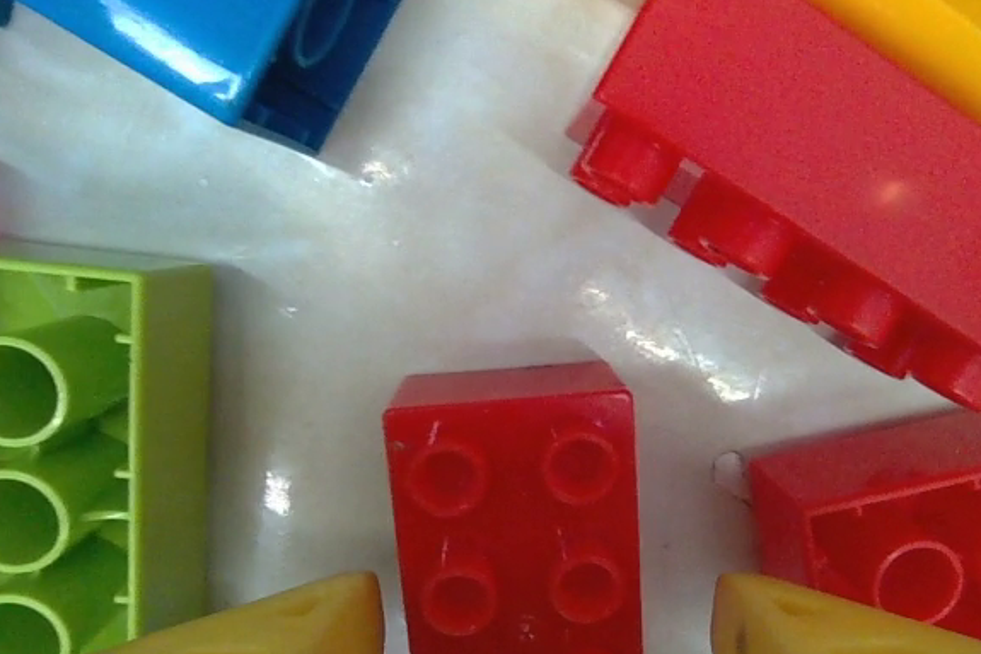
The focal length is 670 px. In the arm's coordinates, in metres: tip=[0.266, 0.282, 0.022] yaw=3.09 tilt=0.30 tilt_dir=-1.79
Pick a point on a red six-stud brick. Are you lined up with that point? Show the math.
Red six-stud brick: pixel (519, 569)
Spot straight below the gripper: (548, 605)
Offset right in the picture ≈ -0.003 m
Offset up in the picture ≈ 0.008 m
Picture right, in the arm's axes = (cos(yaw), sin(yaw)) = (cos(3.09), sin(3.09)) = (-0.999, 0.052)
Picture up, in the arm's axes = (-sin(yaw), cos(yaw)) = (-0.052, -0.999)
Move = offset right * picture right + offset up * picture up = -0.003 * (-0.999, 0.052) + 0.008 * (-0.052, -0.999) = (0.003, -0.008) m
New position = tip + move = (0.266, 0.282) + (0.003, -0.008) = (0.269, 0.274) m
Distance to move = sqrt(0.003^2 + (-0.008)^2) = 0.009 m
Lined up (within 0.02 m)? 0.009 < 0.02, so yes
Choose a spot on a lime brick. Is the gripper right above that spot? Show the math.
Lime brick: pixel (84, 467)
Spot straight below the gripper: (548, 605)
Offset right in the picture ≈ -0.059 m
Offset up in the picture ≈ 0.022 m
Picture right, in the arm's axes = (cos(yaw), sin(yaw)) = (cos(3.09), sin(3.09)) = (-0.999, 0.052)
Picture up, in the arm's axes = (-sin(yaw), cos(yaw)) = (-0.052, -0.999)
Move = offset right * picture right + offset up * picture up = -0.059 * (-0.999, 0.052) + 0.022 * (-0.052, -0.999) = (0.058, -0.025) m
New position = tip + move = (0.266, 0.282) + (0.058, -0.025) = (0.324, 0.257) m
Distance to move = sqrt(0.058^2 + (-0.025)^2) = 0.063 m
Lined up (within 0.02 m)? 0.063 >= 0.02, so no
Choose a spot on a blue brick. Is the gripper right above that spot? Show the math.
Blue brick: pixel (222, 23)
Spot straight below the gripper: (548, 605)
Offset right in the picture ≈ -0.031 m
Offset up in the picture ≈ 0.071 m
Picture right, in the arm's axes = (cos(yaw), sin(yaw)) = (cos(3.09), sin(3.09)) = (-0.999, 0.052)
Picture up, in the arm's axes = (-sin(yaw), cos(yaw)) = (-0.052, -0.999)
Move = offset right * picture right + offset up * picture up = -0.031 * (-0.999, 0.052) + 0.071 * (-0.052, -0.999) = (0.027, -0.073) m
New position = tip + move = (0.266, 0.282) + (0.027, -0.073) = (0.293, 0.209) m
Distance to move = sqrt(0.027^2 + (-0.073)^2) = 0.078 m
Lined up (within 0.02 m)? 0.078 >= 0.02, so no
